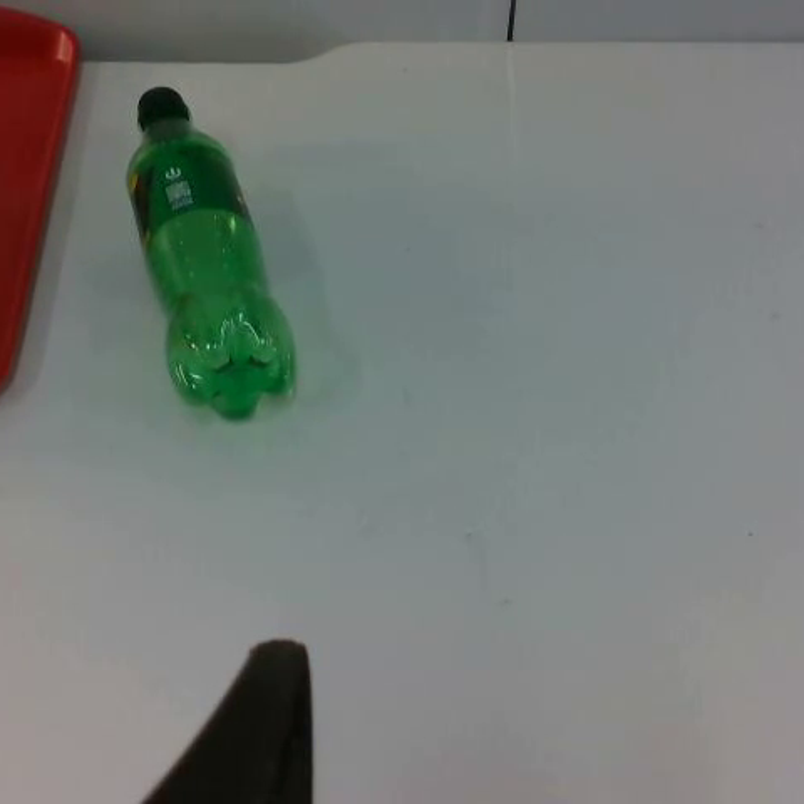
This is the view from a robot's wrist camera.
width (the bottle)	56 mm.
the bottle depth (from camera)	476 mm.
